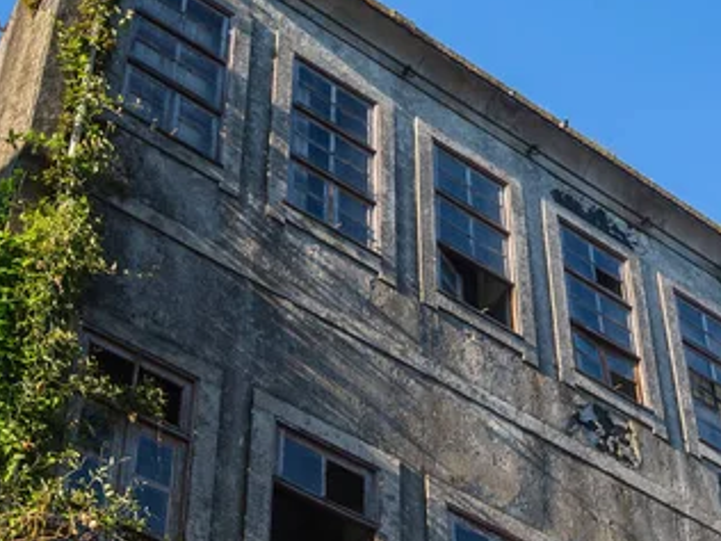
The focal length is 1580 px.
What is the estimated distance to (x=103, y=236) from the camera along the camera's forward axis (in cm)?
1103

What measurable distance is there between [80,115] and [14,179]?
0.77m

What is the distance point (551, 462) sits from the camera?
12981 mm

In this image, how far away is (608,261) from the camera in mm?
15678

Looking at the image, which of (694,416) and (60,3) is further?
(694,416)

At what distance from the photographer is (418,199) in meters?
14.0

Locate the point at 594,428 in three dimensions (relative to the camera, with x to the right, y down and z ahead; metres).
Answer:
(2.00, 1.35, 13.70)

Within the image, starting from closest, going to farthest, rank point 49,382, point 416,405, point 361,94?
1. point 49,382
2. point 416,405
3. point 361,94

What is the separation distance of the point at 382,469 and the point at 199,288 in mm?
1874

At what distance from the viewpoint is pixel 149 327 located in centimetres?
1087

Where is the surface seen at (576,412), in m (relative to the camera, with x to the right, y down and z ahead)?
(1.84, 1.21, 13.68)

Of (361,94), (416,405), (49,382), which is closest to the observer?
(49,382)

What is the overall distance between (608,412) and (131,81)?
5073mm

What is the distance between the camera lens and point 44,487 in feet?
29.4

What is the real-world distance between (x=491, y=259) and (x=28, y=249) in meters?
5.19

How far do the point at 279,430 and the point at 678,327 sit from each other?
5921 millimetres

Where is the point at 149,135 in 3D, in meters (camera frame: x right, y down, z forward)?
(-1.62, -1.04, 12.07)

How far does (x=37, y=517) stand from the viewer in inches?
346

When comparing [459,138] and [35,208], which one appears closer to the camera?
[35,208]

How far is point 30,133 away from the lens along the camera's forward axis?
11.1 meters

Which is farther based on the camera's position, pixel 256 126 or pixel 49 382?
pixel 256 126

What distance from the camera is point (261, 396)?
11163 millimetres

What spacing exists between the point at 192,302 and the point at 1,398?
6.60 feet
